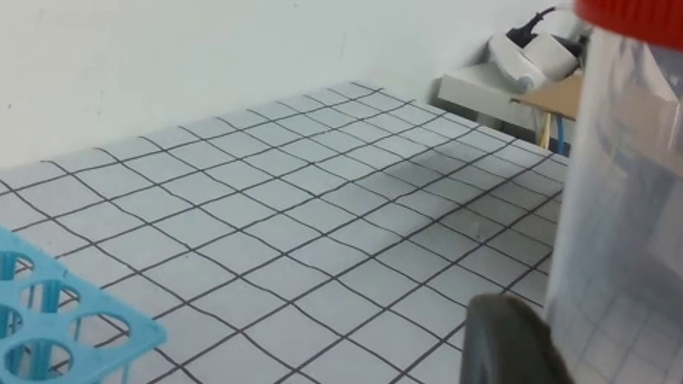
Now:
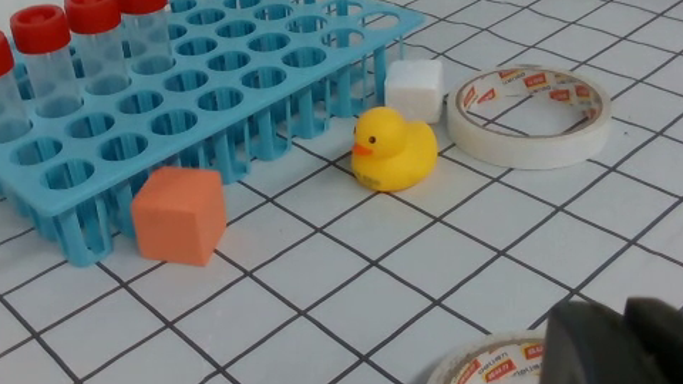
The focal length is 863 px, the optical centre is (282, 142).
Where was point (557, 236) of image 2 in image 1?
out of view
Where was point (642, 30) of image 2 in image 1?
[424, 363]
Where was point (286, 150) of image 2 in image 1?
out of view
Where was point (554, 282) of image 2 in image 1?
out of view
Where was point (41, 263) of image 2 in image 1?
out of view
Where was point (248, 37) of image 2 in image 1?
out of view
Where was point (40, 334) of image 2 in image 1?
out of view
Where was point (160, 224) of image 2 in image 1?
out of view
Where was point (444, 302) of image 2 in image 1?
out of view
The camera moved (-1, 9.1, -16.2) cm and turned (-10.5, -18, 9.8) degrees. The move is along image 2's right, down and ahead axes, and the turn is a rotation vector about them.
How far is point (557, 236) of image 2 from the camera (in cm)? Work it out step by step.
Match in image 1: out of view, so can't triangulate
Depth by eye ≈ 43.4 cm
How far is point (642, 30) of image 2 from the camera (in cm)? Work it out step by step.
Match in image 1: (424, 363)
Lens distortion: small
Corrected for the turn = (424, 363) rotated by (10.5, 18, -9.8) degrees = (745, 161)
Shift in y = 161 - 30 = 131 px
Pixels from centre = 161 - 142 = 19 px
Depth = (focal length × move down - pixels from centre × move ahead) / shift = (863 × 9.1 - 19 × (-16.2)) / 131 = (7853.3 - (-307.8)) / 131 = 8161.1 / 131 = 62.3 cm
